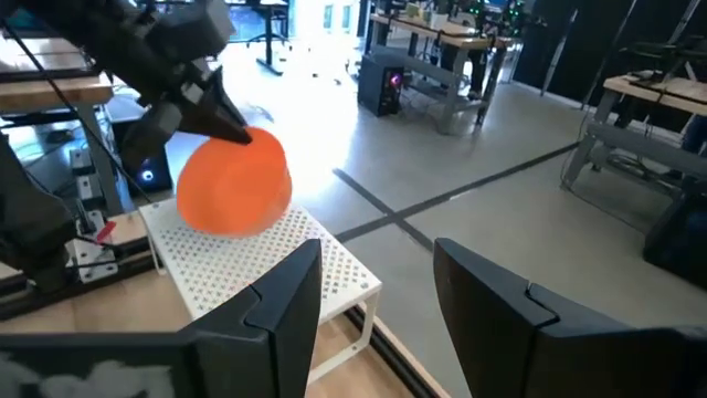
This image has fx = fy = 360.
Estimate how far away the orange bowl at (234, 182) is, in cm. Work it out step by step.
Real span ≈ 11.4 cm
Edges: (177, 199), (288, 171)
Span in pixels = √((288 - 177)² + (199 - 171)²) = 114 px
Distance from the camera = focal length × real span / span in pixels = 360 × 11.4 / 114 = 36.0 cm
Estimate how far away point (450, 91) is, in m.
3.307
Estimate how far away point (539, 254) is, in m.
2.092
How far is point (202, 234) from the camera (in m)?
0.513
